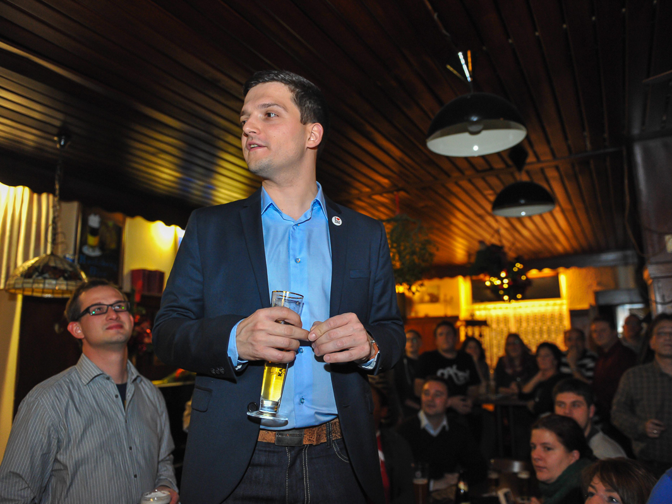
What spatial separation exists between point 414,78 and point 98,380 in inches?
109

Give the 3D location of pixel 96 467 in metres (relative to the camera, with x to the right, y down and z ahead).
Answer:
(-1.00, 0.90, 2.06)

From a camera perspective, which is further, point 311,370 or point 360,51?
point 360,51

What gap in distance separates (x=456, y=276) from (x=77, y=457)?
953cm

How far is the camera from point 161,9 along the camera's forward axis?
2.78m

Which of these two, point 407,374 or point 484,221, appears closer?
point 407,374

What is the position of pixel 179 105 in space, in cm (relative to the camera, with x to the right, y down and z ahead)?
(-122, -114, 383)

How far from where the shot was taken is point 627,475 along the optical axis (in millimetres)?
1758

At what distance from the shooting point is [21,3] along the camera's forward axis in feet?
8.76

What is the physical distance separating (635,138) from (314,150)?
14.1 ft

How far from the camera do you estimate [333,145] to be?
15.1ft

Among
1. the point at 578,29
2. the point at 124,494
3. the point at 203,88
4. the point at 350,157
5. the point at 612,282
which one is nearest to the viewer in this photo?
the point at 124,494

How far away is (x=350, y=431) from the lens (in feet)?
3.55

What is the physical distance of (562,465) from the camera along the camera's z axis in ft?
8.05

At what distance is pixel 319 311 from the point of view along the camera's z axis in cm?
115

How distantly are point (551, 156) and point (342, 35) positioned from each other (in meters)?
3.05

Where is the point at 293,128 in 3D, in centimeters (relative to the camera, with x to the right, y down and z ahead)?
(-11, -31, 124)

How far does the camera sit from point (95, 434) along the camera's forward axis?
2.13m

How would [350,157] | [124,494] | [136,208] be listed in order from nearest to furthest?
1. [124,494]
2. [350,157]
3. [136,208]

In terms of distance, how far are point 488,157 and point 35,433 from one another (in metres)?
4.51

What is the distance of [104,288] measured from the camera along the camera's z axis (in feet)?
8.24

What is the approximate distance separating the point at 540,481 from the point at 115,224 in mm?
5217

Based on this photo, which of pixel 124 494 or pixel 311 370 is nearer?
pixel 311 370
